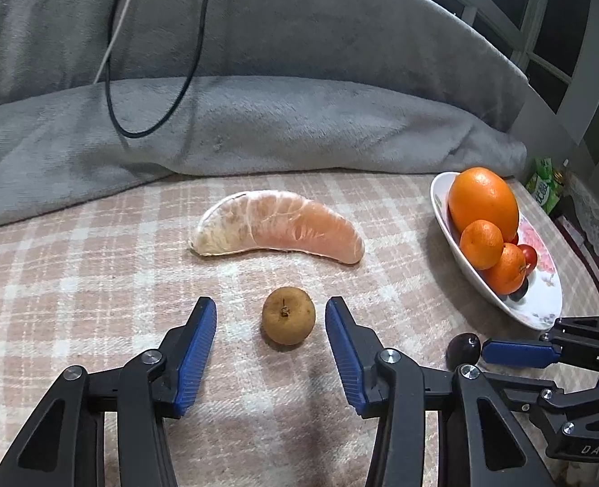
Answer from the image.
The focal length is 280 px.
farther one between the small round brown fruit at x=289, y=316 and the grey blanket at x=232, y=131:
The grey blanket.
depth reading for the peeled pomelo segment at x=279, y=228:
170 mm.
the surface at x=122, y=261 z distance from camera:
139 mm.
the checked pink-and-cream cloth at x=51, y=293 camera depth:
110 mm.
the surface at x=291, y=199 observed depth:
172 mm.
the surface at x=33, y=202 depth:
128 mm.
